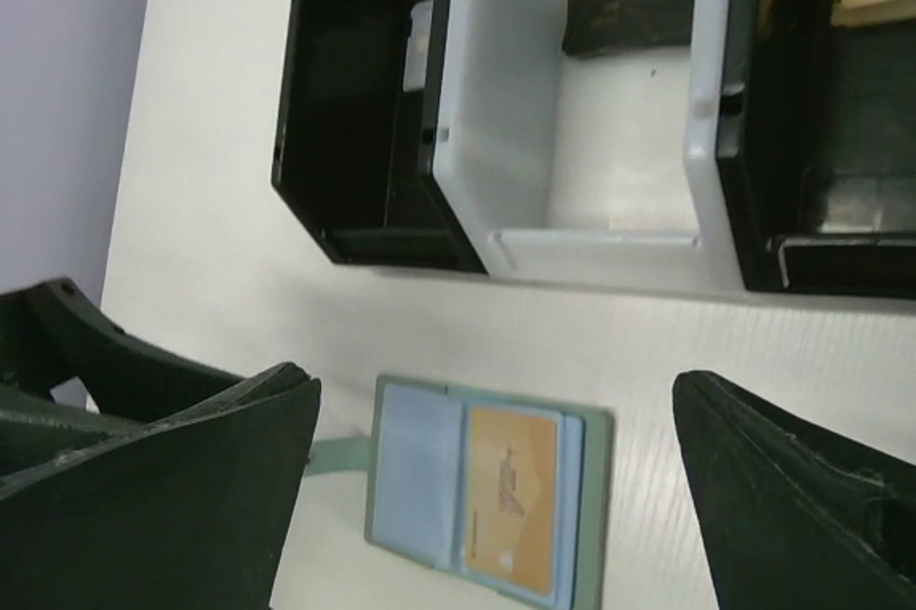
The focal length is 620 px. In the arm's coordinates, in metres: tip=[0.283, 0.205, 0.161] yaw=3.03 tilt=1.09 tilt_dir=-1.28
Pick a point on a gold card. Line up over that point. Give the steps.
Gold card: at (513, 446)
Spot straight below the gripper: (707, 361)
Gap right in the picture ≈ -0.099 m
Gap up in the picture ≈ -0.044 m
Picture right, in the arm's axes = (cos(yaw), sin(yaw)) = (cos(3.03), sin(3.03)) = (-0.994, 0.111)
Picture up, in the arm's axes = (-sin(yaw), cos(yaw)) = (-0.111, -0.994)
Move = gap right · picture right + gap up · picture up = -0.099 · (-0.994, 0.111) + (-0.044) · (-0.111, -0.994) = (0.103, 0.033) m
Goal = tip + move = (0.283, 0.205) + (0.103, 0.033) = (0.386, 0.238) m
Distance to move = √(0.103² + 0.033²) = 0.108 m
Lined up before the move (within 0.02 m)? 0.108 ≥ 0.02, so no
